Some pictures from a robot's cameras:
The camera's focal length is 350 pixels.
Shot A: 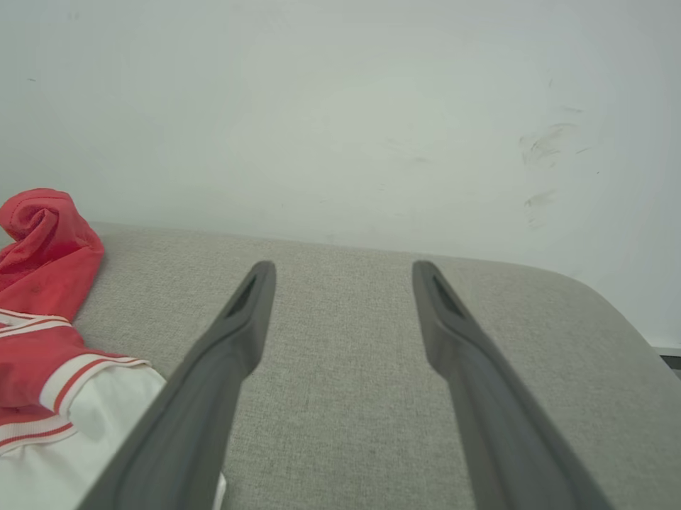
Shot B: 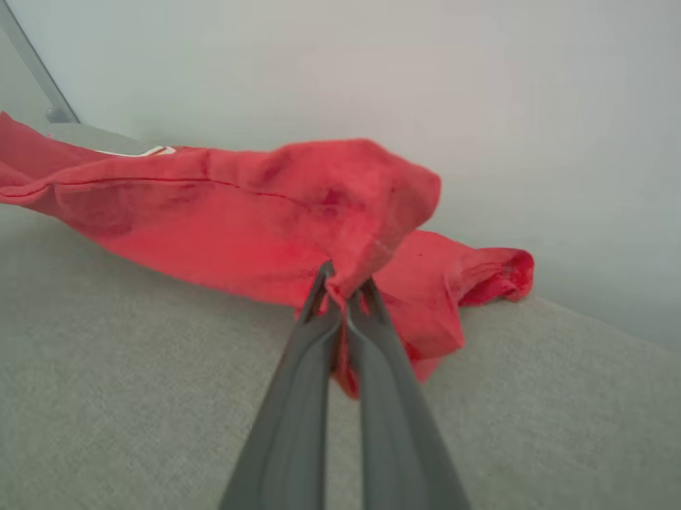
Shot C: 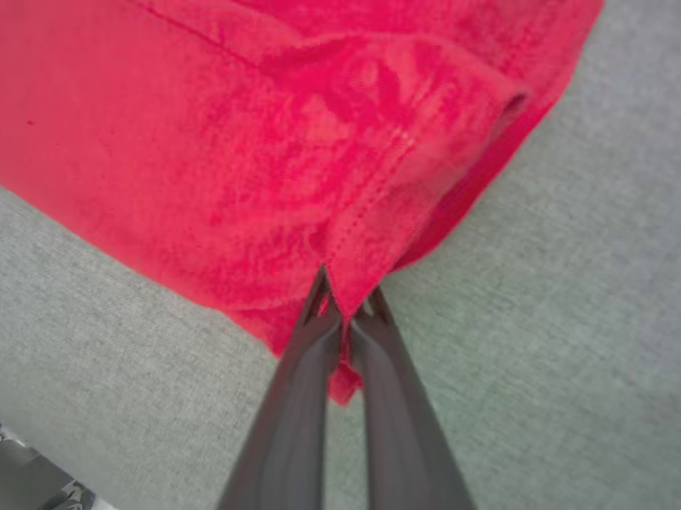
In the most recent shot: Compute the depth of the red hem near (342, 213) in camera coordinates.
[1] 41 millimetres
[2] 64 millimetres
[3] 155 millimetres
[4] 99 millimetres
[4] 99 millimetres
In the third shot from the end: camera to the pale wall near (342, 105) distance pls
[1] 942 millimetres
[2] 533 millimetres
[2] 533 millimetres
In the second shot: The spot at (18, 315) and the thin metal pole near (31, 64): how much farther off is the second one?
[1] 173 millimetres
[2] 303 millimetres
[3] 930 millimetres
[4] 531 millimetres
[4] 531 millimetres
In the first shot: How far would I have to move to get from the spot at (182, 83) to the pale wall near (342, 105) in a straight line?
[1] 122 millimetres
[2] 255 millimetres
[2] 255 millimetres
